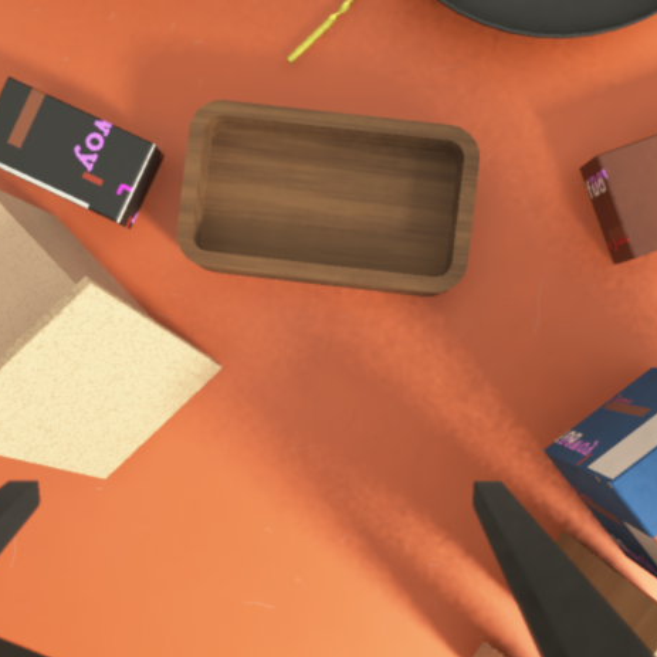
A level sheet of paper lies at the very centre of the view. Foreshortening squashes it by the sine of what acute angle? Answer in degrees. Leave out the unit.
88
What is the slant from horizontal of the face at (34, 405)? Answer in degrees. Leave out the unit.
65
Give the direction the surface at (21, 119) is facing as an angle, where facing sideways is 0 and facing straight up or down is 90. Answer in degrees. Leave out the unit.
90
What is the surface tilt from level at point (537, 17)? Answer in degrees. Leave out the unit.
24
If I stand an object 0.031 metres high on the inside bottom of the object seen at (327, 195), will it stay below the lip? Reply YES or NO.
NO
